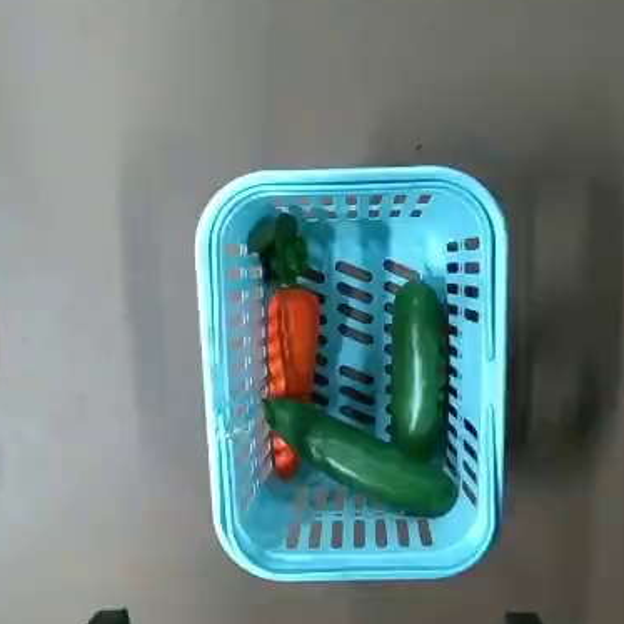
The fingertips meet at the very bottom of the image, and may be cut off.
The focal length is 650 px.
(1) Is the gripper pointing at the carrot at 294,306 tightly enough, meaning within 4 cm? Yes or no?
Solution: no
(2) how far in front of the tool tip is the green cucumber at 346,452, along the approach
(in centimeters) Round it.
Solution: 35 cm
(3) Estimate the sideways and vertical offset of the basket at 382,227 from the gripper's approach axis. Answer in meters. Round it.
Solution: right: 0.03 m / up: 0.15 m
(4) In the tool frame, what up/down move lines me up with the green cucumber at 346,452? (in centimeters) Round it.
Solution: down: 3 cm
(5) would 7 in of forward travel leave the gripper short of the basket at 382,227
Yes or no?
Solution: yes
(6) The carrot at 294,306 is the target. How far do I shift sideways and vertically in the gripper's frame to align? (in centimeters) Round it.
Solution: left: 4 cm / up: 8 cm
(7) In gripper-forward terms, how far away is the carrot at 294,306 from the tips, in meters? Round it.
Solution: 0.38 m
